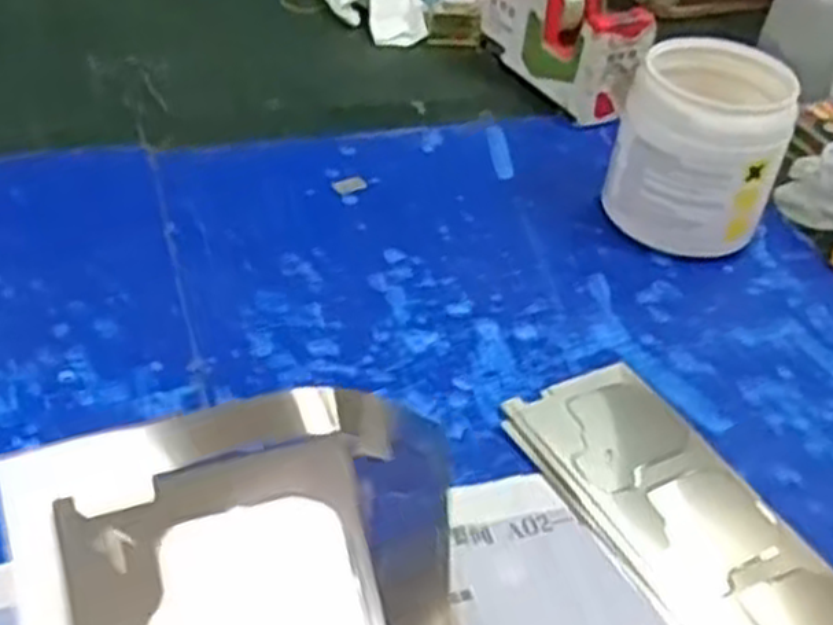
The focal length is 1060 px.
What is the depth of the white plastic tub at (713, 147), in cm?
65.4
